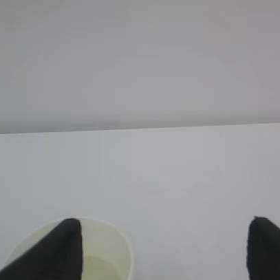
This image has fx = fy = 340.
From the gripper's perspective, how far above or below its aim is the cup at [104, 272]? down: 3.0 inches
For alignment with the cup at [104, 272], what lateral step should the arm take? left: 1.5 inches
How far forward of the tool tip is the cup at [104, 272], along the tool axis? ~3.0 inches
